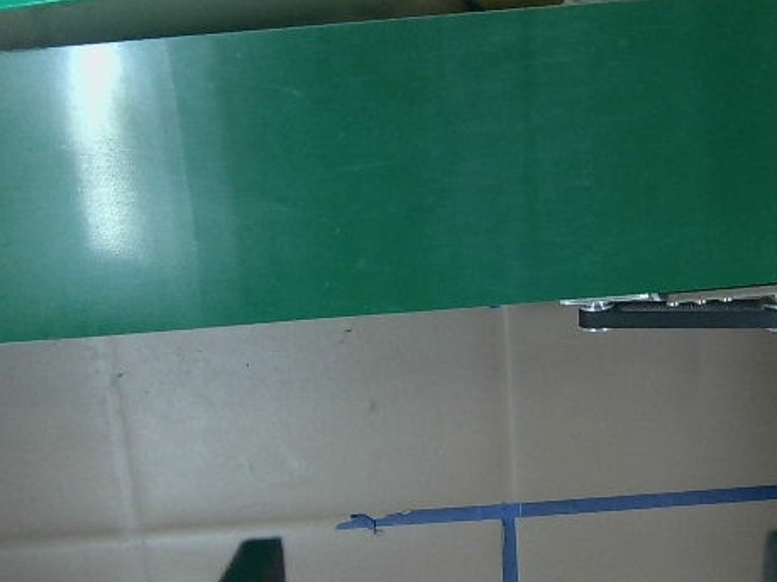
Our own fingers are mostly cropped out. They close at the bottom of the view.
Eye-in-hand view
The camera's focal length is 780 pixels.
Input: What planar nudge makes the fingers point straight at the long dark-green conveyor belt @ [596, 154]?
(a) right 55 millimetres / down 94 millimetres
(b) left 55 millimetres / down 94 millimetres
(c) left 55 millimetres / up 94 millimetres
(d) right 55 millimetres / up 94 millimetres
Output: d
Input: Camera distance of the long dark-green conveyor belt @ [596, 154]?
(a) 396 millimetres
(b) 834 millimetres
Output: a
